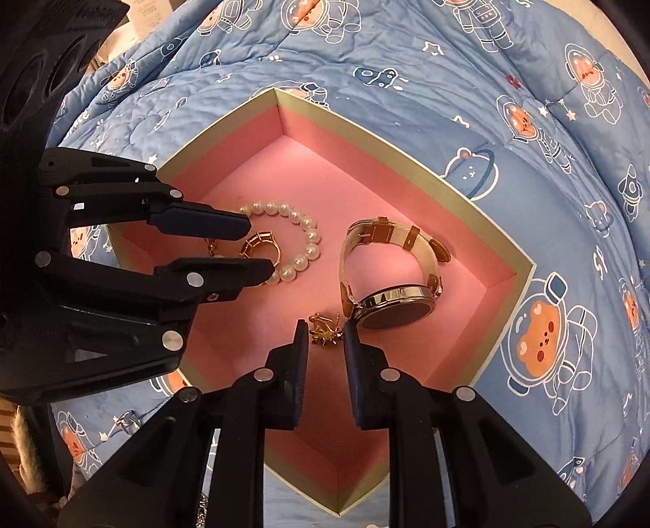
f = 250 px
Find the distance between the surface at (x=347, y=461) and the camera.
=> about 10.6 centimeters
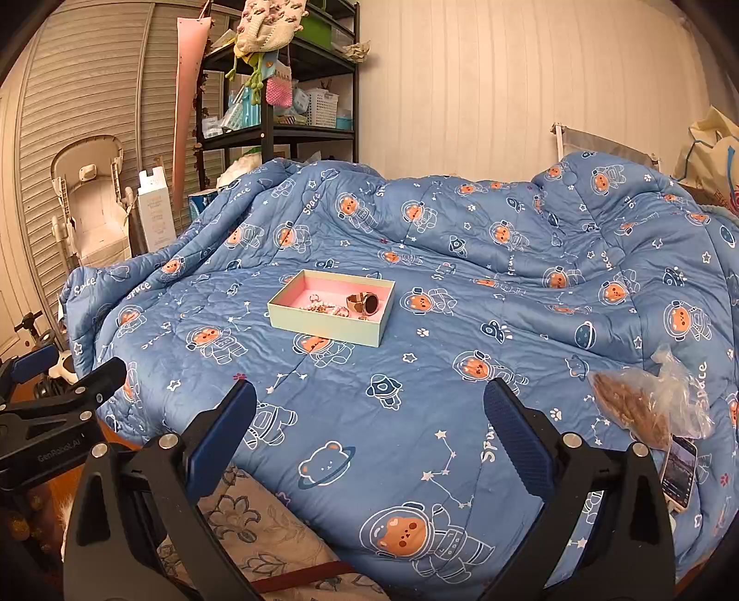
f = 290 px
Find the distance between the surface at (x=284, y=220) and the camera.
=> about 72.5 centimeters
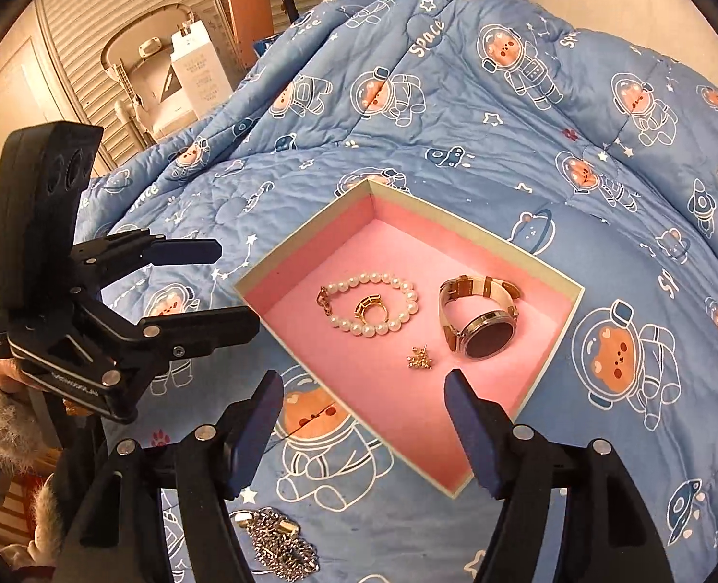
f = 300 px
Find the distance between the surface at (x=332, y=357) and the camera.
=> about 21.0 centimeters
